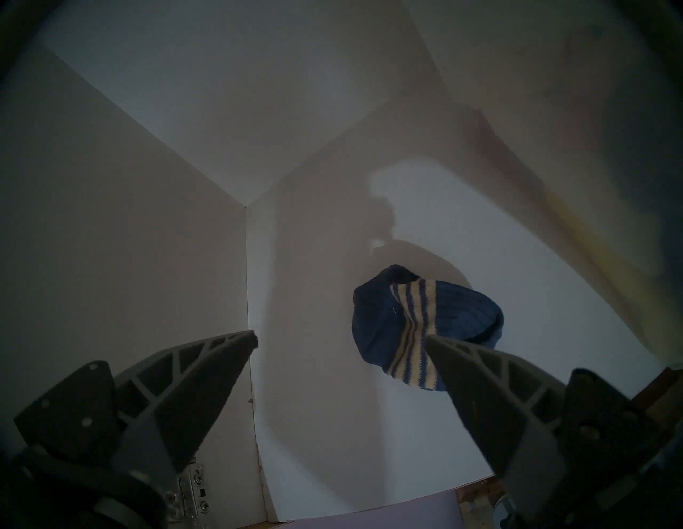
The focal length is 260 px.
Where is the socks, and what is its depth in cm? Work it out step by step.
Position in the image: (418, 325)
Edge pixels: (404, 383), (438, 280)
Span in pixels = sqrt((438 - 404)^2 + (383 - 280)^2) = 108 px
Real span ≈ 8.3 cm
Distance from the camera = focal length * real span / span in pixels = 260 * 8.3 / 108 = 20.0 cm
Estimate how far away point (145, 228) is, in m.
0.305
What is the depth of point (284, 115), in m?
0.422
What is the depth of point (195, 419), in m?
0.070
